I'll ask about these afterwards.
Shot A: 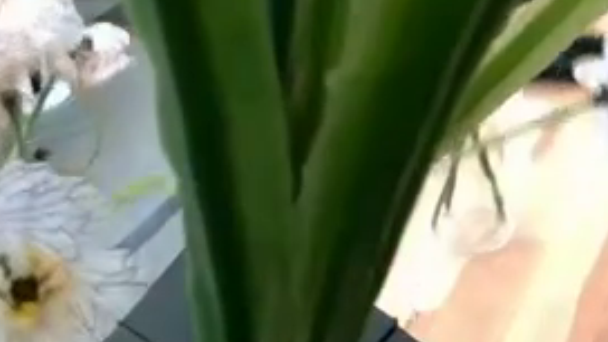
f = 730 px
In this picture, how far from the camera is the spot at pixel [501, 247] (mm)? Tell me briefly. 542mm or so.
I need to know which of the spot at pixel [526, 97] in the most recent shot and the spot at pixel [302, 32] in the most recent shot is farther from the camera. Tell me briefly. The spot at pixel [526, 97] in the most recent shot is further away.
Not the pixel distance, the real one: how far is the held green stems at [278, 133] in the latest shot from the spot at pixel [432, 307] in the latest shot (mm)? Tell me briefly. Roughly 456mm.
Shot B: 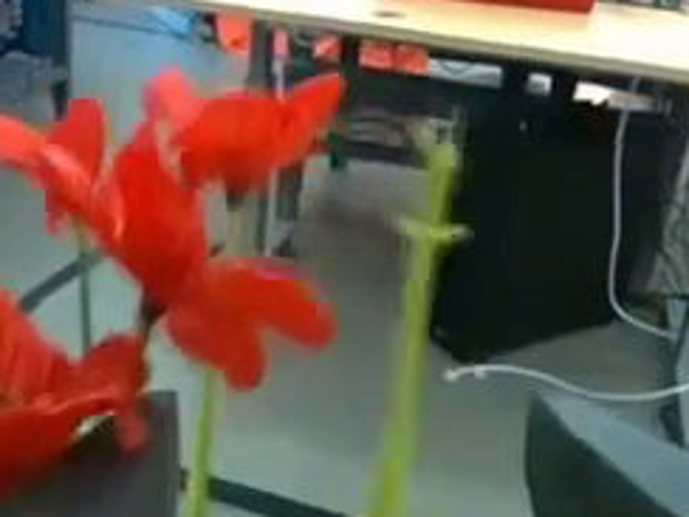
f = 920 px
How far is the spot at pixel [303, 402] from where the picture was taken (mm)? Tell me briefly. It's 2144mm away.
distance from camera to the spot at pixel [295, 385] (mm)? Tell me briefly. The spot at pixel [295, 385] sits about 2202mm away.
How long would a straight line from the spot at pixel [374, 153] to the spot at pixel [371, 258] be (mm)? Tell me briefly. roughly 362mm
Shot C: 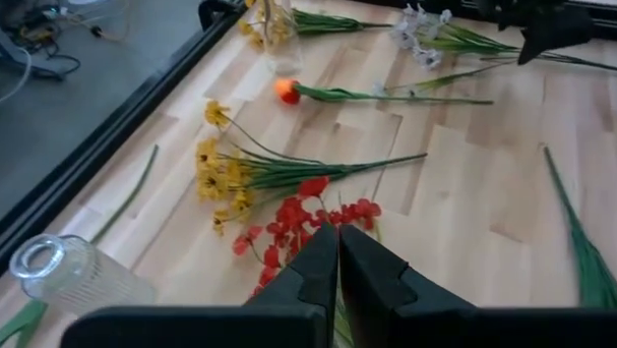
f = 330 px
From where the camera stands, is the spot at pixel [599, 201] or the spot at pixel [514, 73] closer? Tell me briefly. The nearer one is the spot at pixel [599, 201].
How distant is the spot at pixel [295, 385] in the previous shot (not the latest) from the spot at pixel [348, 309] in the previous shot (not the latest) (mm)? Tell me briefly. About 416mm.
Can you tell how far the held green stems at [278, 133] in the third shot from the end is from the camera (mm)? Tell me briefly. I'd estimate 63mm.
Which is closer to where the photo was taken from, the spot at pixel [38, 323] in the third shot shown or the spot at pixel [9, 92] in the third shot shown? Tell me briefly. That's the spot at pixel [38, 323] in the third shot shown.
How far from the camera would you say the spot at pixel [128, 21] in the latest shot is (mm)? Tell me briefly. Its depth is about 2250mm.
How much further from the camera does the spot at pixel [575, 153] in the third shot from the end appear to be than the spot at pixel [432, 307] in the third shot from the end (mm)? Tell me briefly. 122mm behind.
